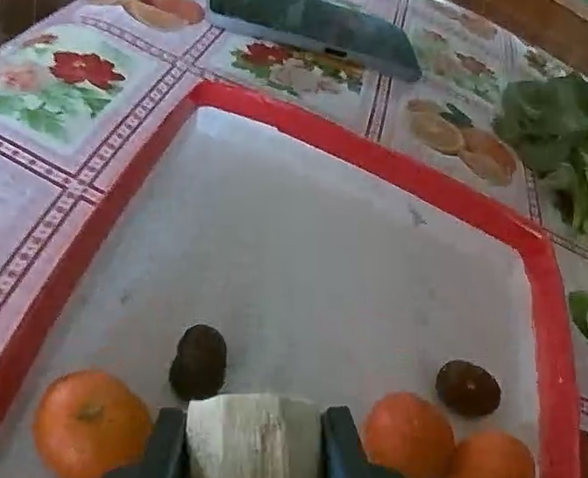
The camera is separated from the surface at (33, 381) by 0.157 m.
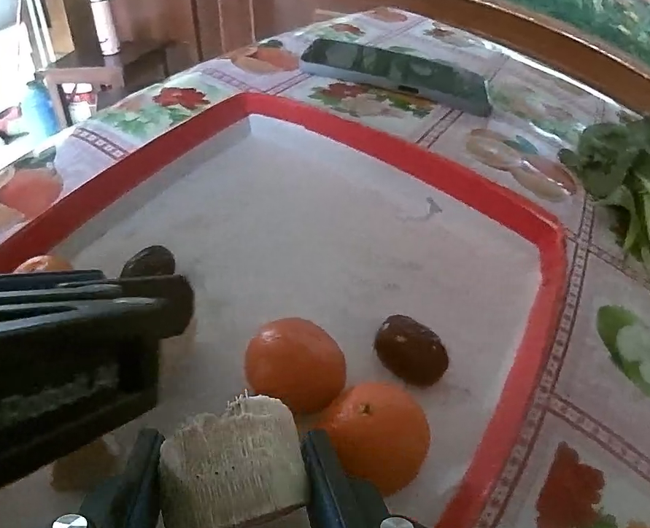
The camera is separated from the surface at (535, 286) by 0.201 m.
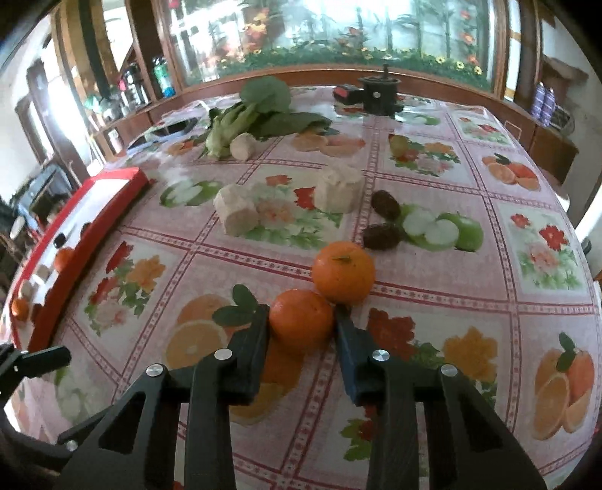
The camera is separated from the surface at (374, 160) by 0.223 m.
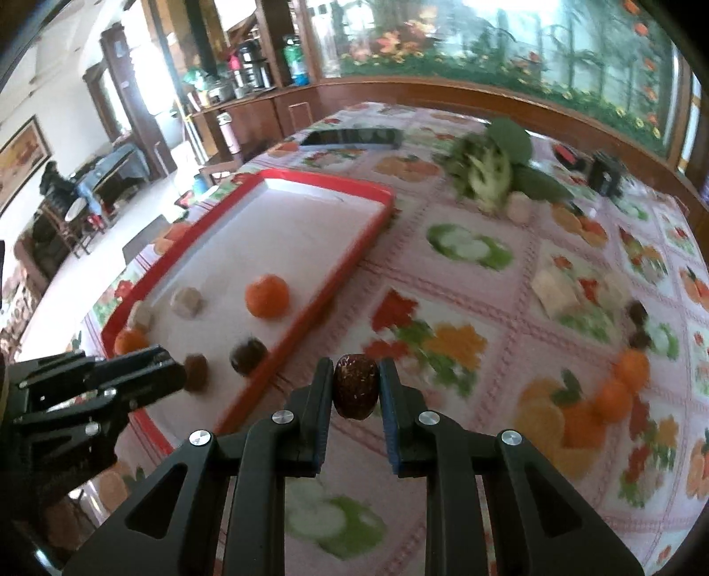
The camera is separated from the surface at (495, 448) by 0.064 m.
